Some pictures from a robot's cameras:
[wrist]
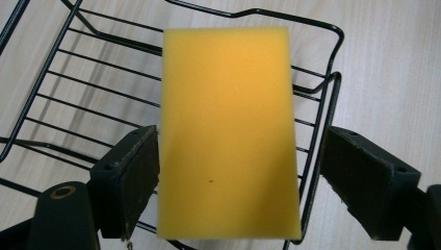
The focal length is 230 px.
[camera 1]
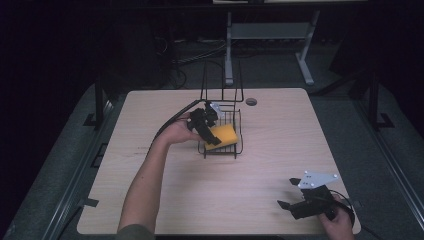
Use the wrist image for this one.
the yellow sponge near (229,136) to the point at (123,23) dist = 0.159 meters.
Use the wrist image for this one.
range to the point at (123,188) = 0.065 meters.
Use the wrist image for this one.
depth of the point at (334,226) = 0.166 meters.
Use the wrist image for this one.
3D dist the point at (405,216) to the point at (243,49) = 0.097 meters.
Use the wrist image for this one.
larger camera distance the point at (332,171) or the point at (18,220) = The point at (18,220).
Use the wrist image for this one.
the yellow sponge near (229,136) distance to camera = 0.113 meters.
